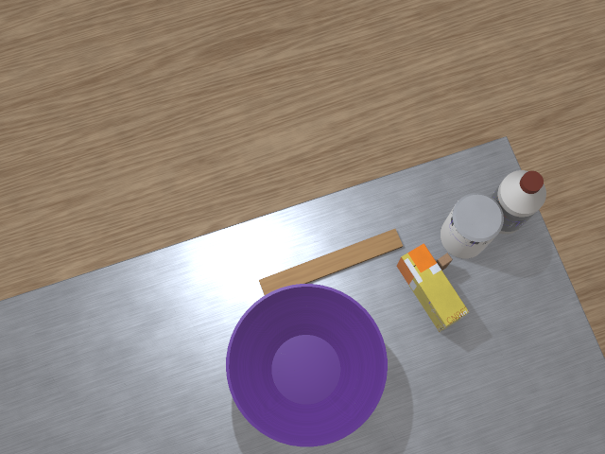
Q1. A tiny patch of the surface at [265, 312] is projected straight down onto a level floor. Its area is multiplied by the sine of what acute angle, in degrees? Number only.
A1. 32

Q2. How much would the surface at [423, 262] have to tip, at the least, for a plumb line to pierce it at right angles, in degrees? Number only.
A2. 0

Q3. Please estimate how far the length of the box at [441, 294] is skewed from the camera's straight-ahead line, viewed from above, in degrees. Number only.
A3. 32

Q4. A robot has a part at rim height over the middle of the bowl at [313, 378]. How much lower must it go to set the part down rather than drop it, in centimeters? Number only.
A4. 8

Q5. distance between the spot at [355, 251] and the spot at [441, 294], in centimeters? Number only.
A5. 15

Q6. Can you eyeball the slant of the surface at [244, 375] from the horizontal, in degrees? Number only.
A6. 56

